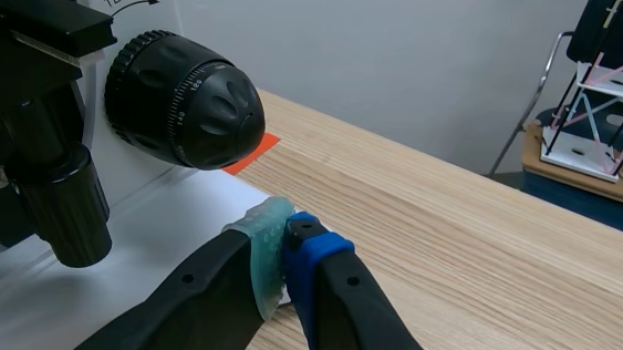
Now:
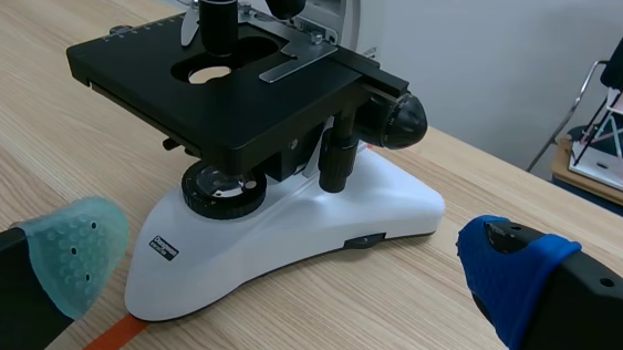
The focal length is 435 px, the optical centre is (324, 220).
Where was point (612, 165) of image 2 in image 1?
[589, 151]
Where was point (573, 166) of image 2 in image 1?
[546, 156]
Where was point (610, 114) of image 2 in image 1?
[581, 92]
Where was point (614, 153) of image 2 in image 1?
[591, 136]
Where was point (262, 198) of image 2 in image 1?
out of view
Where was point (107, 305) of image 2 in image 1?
out of view
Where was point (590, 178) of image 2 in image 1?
[565, 168]
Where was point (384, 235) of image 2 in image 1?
hidden
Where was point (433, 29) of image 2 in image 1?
[376, 14]
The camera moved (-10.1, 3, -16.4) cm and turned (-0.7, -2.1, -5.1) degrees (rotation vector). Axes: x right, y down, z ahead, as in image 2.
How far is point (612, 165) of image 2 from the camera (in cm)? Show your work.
In image 1: (589, 151)
Lens distortion: small
With the camera's turn undone = (589, 151) rotated by (0.7, 2.1, 5.1) degrees = (617, 169)
Shift in x = 617 - 612 = 5 px, too small to triangulate
Depth by eye ~ 110.8 cm
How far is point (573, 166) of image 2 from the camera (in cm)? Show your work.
In image 1: (546, 156)
Lens distortion: small
With the camera's turn undone = (546, 156) rotated by (0.7, 2.1, 5.1) degrees = (572, 170)
Shift in y = 170 - 166 = 4 px, too small to triangulate
Depth by eye ~ 109.6 cm
